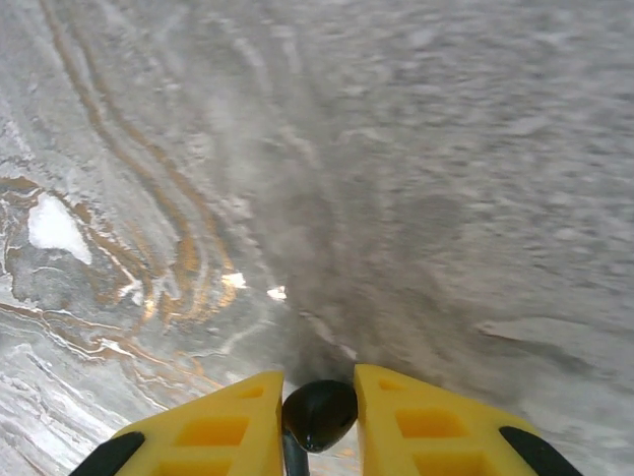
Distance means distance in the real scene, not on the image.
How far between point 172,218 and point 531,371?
8.5cm

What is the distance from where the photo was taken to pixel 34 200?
0.348ft

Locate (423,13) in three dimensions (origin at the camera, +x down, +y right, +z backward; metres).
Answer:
(-0.037, 0.018, -0.065)

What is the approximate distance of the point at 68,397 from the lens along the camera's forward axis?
0.434ft

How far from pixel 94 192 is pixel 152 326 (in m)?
0.039

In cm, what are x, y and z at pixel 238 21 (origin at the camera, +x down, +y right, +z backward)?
(-4.1, -1.5, -7.4)

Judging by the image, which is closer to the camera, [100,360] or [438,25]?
[438,25]

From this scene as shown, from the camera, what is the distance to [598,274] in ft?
0.230

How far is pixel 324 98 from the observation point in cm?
7.4

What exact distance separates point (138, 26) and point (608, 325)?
0.108 meters

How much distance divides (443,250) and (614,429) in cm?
5.0

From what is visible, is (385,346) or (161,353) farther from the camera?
(161,353)

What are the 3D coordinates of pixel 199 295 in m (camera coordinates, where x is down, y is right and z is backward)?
(0.014, -0.029, -0.100)

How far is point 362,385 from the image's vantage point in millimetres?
80

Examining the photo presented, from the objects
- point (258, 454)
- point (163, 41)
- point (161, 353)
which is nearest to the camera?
point (258, 454)

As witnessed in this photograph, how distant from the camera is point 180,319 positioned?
10.5cm

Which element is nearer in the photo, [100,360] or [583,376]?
[583,376]

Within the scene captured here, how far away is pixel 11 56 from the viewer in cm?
9.2

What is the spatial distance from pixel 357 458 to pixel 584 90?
0.314 ft

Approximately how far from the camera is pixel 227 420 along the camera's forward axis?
0.234 feet

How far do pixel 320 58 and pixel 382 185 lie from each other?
0.026 meters

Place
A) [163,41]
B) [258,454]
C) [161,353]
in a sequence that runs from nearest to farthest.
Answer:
1. [258,454]
2. [163,41]
3. [161,353]

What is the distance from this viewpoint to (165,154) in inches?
3.49
